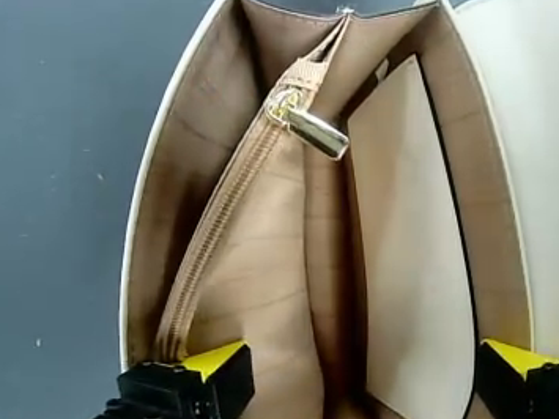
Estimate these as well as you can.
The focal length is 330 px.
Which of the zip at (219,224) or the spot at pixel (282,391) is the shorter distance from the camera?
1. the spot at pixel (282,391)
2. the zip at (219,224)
2.
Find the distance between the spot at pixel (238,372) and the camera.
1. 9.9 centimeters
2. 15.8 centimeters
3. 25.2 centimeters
1.
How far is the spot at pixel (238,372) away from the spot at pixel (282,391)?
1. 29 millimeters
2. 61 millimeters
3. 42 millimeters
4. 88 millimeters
3.
